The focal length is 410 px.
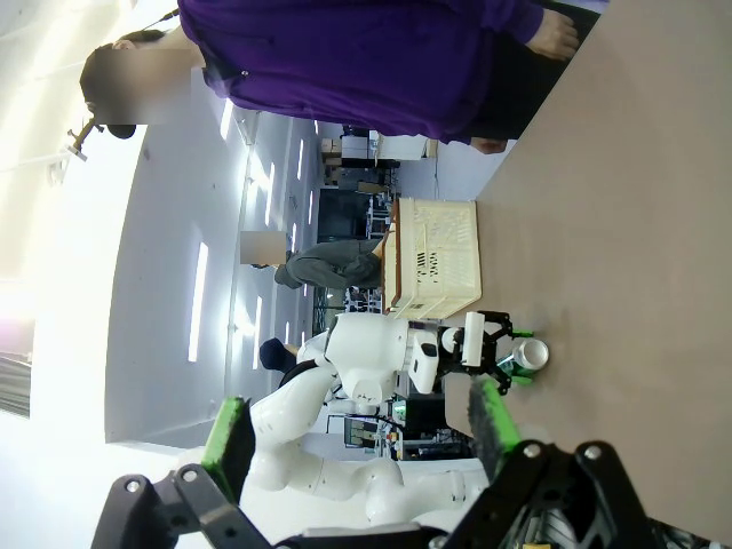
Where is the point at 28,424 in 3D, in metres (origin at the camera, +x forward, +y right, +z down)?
(1.722, -1.958, 0.818)

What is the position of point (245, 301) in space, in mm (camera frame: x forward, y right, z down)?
(4245, -1276, 189)

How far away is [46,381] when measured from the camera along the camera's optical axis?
181.8 cm

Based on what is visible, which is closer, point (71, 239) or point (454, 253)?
point (454, 253)

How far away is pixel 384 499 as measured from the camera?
95.0cm

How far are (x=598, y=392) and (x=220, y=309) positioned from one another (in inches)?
138.66

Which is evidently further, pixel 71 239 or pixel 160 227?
pixel 160 227

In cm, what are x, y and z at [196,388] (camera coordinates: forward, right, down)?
(305.8, -136.0, 83.7)

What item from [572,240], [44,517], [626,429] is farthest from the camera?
[44,517]

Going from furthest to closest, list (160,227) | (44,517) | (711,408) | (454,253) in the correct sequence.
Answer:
(160,227), (44,517), (454,253), (711,408)

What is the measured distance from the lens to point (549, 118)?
59.5 centimetres

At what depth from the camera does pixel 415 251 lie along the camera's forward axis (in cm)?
97.3

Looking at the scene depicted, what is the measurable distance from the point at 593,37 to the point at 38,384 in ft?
8.996

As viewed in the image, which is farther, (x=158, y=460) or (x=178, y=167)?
(x=178, y=167)

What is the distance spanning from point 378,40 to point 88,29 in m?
3.122

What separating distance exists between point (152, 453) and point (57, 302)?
1.030 m

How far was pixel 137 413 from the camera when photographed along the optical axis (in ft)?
7.236

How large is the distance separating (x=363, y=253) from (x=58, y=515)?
234.0 cm

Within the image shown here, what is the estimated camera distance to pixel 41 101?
2.086 metres

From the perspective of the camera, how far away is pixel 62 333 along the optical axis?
189.6 centimetres

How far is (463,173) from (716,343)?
9.913ft

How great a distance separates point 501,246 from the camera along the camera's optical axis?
0.838 m

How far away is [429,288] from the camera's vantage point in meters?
0.955
